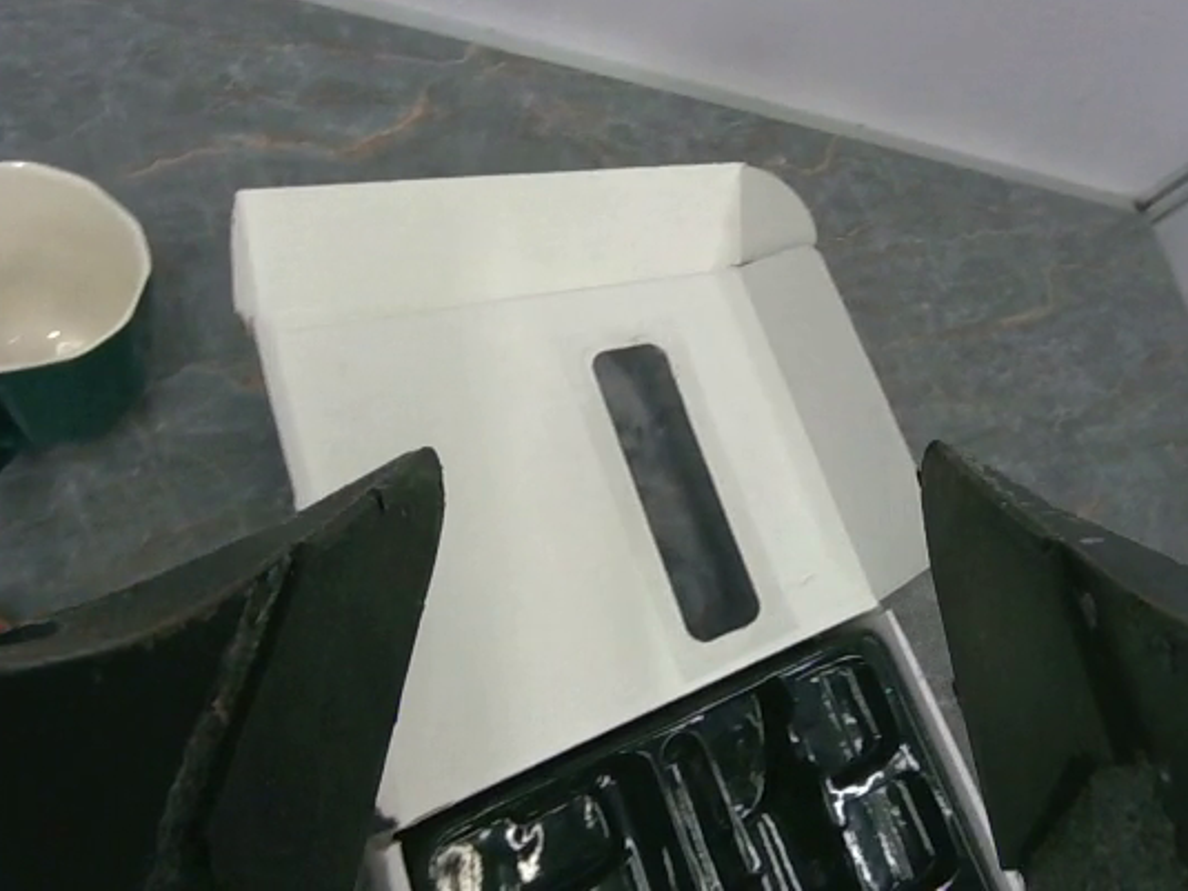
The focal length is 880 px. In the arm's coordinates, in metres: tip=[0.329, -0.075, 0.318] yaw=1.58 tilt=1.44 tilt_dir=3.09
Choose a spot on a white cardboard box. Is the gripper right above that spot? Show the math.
White cardboard box: at (438, 314)
Where the gripper would land: (390, 731)
Gap right in the image ≈ -0.018 m (measured parallel to the ground, though from here the point appears right of the landing spot)
Gap up in the image ≈ 0.173 m
Image right, in the arm's axes = (cos(yaw), sin(yaw)) = (cos(1.58), sin(1.58)) = (-0.009, 1.000)
Image up, in the arm's axes = (-sin(yaw), cos(yaw)) = (-1.000, -0.009)
Move = gap right · image right + gap up · image up = -0.018 · (-0.009, 1.000) + 0.173 · (-1.000, -0.009) = (-0.173, -0.020) m
Goal = tip + move = (0.329, -0.075) + (-0.173, -0.020) = (0.156, -0.095) m
Distance to move = √((-0.173)² + (-0.020)²) = 0.174 m
Lined up (within 0.02 m)? 0.174 ≥ 0.02, so no
